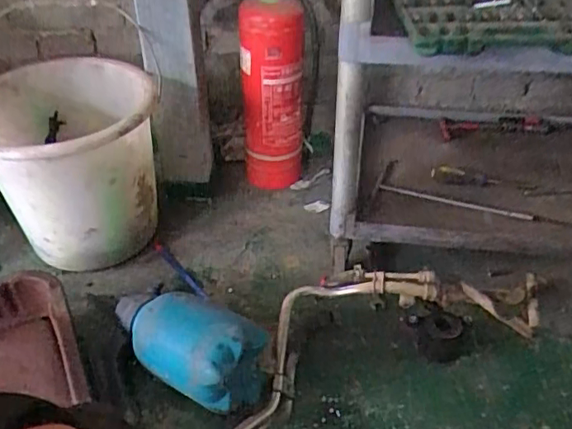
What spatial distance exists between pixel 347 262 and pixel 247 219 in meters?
0.230

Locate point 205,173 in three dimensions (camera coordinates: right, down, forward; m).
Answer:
(-0.165, -0.083, 1.138)

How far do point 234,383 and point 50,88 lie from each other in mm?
615

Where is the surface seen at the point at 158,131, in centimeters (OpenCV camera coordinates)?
(-23.5, -15.3, 102.8)

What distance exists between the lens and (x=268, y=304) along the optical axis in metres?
1.016

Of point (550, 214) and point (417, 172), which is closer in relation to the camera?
point (550, 214)

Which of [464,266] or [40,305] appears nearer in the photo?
[40,305]

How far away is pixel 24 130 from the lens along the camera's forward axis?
1010mm

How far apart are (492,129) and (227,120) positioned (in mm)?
585

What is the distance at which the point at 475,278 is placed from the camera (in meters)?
1.034

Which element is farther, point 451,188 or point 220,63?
point 220,63

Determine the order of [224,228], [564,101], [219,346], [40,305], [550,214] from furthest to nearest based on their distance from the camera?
[564,101], [224,228], [550,214], [40,305], [219,346]

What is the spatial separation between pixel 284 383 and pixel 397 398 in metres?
0.175

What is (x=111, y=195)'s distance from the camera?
0.908 m

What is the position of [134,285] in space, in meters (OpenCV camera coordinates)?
(-0.267, 0.124, 0.979)

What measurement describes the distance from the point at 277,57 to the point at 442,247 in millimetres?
462

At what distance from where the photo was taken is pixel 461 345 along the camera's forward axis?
0.906 m

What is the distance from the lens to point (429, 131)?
1207 mm

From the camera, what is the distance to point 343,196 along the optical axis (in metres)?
0.991

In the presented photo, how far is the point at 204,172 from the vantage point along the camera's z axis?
1.134 m

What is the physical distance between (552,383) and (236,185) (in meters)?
0.711

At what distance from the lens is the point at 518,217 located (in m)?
0.986

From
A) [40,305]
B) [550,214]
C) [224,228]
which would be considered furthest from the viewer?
[224,228]
